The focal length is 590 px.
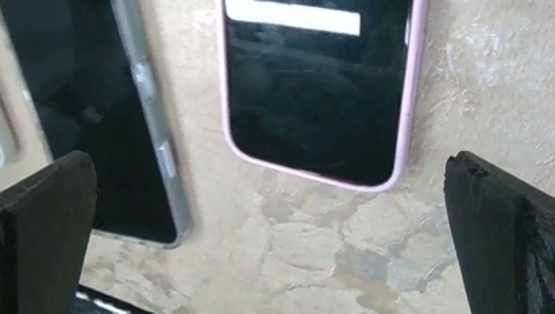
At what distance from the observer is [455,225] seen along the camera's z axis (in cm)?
14.6

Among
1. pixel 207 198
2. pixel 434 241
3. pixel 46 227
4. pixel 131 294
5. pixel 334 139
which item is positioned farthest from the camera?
pixel 131 294

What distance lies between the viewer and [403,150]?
0.715 feet

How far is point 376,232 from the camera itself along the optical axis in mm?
258

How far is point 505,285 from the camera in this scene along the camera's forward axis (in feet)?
0.373

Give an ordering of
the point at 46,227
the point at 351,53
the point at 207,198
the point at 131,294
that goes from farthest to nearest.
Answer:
1. the point at 131,294
2. the point at 207,198
3. the point at 351,53
4. the point at 46,227

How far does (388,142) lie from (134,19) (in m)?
0.115

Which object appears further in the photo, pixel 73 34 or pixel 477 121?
pixel 73 34

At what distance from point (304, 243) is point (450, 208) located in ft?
0.445

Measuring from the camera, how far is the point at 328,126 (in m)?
0.225

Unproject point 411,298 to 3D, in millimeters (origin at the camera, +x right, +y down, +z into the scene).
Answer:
(60, 63, 270)

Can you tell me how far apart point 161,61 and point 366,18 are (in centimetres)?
10.0

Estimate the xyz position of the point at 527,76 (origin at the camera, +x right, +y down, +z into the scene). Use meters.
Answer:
(0.085, -0.028, 0.196)

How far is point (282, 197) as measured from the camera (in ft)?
0.882

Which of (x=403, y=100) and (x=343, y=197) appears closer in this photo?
(x=403, y=100)

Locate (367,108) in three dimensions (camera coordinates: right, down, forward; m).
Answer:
(0.033, -0.018, 0.215)

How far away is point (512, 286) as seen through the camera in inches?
4.36

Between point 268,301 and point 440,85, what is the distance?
0.154 metres

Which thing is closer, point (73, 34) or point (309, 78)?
point (309, 78)

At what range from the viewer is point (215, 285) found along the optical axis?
320 mm

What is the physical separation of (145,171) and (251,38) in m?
0.097

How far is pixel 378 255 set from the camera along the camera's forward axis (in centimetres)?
26.4

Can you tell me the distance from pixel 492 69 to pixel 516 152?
0.112 ft
